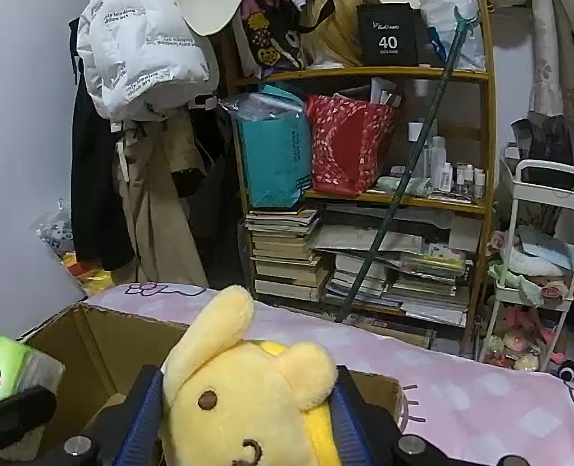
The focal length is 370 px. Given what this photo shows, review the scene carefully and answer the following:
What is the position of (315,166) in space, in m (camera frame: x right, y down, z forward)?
(0.076, -0.177, 0.973)

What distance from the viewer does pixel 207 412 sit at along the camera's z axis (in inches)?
3.67

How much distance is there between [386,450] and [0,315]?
1.31 m

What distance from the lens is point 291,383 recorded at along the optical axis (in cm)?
10.0

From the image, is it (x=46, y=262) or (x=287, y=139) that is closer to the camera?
(x=287, y=139)

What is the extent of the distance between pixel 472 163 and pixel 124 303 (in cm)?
97.5

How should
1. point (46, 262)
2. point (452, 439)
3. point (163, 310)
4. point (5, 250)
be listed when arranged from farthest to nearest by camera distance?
point (46, 262) > point (5, 250) > point (163, 310) > point (452, 439)

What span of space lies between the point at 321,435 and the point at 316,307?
102.0 centimetres

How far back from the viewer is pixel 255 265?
1.13 metres

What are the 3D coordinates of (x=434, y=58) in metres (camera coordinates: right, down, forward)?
(0.379, -0.448, 0.810)

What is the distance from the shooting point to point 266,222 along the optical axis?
104.3 cm

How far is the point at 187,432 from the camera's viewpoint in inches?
3.66

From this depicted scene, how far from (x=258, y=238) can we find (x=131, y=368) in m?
0.82

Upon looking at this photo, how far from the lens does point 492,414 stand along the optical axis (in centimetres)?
27.0

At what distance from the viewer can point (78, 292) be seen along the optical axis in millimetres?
1197

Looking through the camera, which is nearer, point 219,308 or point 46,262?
point 219,308

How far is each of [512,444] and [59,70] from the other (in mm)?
1464

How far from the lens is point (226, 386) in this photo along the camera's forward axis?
3.80 inches

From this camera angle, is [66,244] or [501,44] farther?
[66,244]

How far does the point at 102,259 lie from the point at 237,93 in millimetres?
633

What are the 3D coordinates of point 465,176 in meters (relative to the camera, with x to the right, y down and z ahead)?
(0.473, -0.160, 0.892)

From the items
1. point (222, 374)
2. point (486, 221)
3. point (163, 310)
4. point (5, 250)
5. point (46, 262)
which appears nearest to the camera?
point (222, 374)

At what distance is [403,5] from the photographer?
747mm
